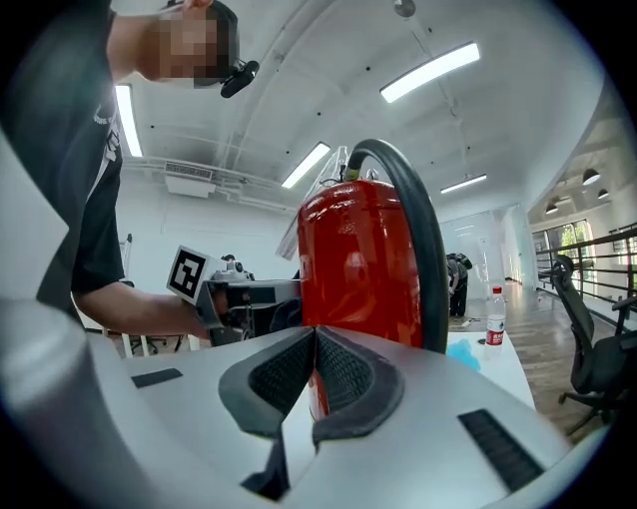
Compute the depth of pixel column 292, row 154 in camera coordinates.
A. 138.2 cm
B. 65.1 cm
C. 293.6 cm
C.
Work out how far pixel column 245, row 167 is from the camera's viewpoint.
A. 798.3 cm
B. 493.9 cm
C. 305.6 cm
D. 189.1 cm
C.
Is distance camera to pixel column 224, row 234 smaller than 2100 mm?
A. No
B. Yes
A.
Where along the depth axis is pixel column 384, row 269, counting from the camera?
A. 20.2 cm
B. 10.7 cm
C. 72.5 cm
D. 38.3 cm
B.
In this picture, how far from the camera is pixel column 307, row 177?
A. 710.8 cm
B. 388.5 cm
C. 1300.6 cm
B.
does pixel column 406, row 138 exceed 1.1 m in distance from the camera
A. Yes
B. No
A.
